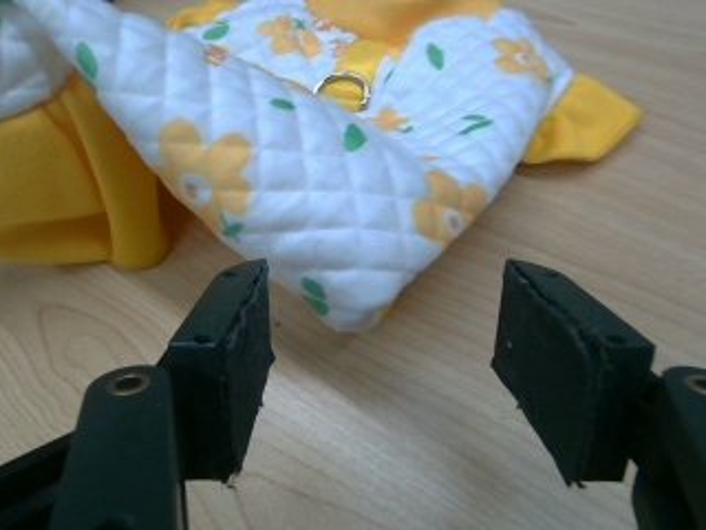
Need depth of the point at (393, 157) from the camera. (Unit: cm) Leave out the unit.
14.0
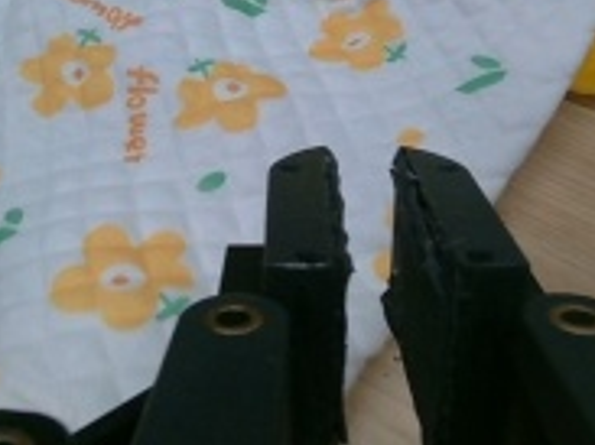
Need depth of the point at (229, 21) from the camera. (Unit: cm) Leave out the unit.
20.7
